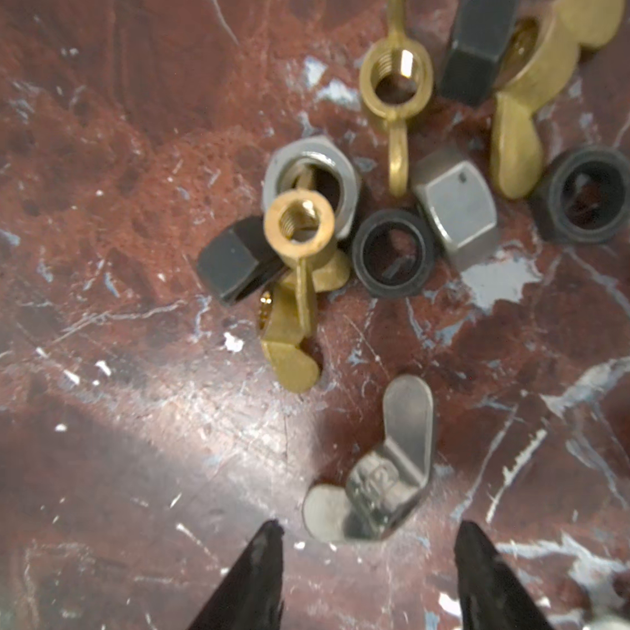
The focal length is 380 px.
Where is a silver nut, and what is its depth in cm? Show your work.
Pixel: (450, 189)
Opposite edges: (428, 222), (490, 190)
Apparent span = √((490 - 428)² + (222 - 190)²) = 70 px
True span ≈ 1.4 cm
Distance = focal length · true span / apparent span = 380 · 1.4 / 70 = 7.6 cm
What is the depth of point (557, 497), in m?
0.114
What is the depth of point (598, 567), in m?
0.117
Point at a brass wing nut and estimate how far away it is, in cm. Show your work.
Pixel: (395, 56)
Opposite edges: (359, 82), (429, 100)
Apparent span = √((429 - 359)² + (100 - 82)²) = 72 px
True span ≈ 1.7 cm
Distance = focal length · true span / apparent span = 380 · 1.7 / 72 = 9.0 cm
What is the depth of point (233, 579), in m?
0.074
